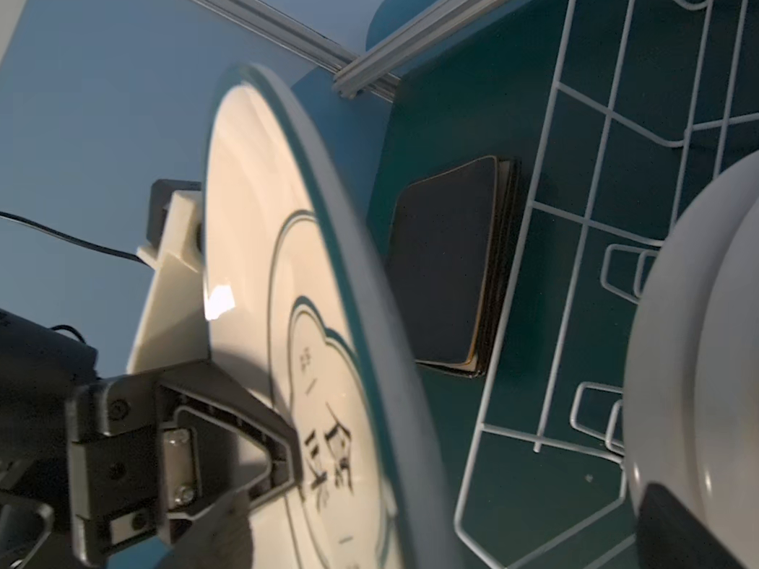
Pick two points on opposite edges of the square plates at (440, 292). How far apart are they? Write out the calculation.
Real size ≈ 21.2 cm
Opposite edges: (425, 365), (469, 161)
Size in the image = √((469 - 425)² + (365 - 161)²) = 209 px
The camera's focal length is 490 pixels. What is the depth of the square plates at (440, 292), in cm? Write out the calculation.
Depth = focal length · real size / size in the image = 490 · 21.2 / 209 = 49.7 cm
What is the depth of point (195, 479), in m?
0.194
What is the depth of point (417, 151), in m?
0.724
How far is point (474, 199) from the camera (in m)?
0.515
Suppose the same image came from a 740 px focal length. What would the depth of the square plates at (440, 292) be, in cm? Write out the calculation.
Depth = focal length · real size / size in the image = 740 · 21.2 / 209 = 75.1 cm
